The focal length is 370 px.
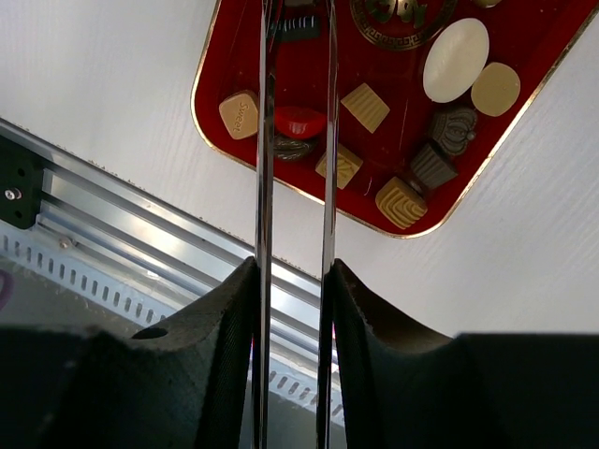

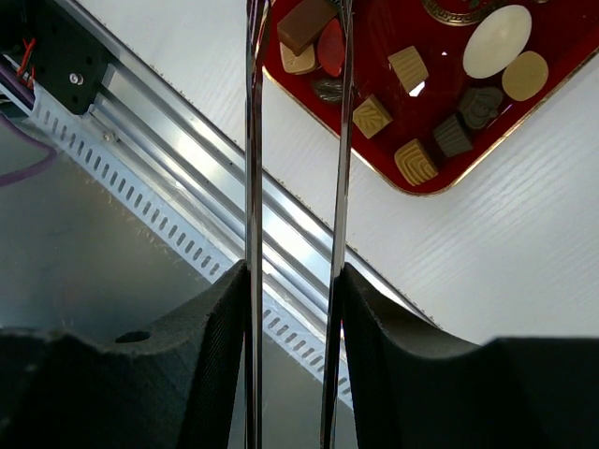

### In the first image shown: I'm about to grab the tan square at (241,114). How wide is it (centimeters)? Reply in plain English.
The real-world width of the tan square at (241,114) is close to 2.3 cm.

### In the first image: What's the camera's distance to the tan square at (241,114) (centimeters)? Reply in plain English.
The tan square at (241,114) has a depth from the camera of 22.0 cm.

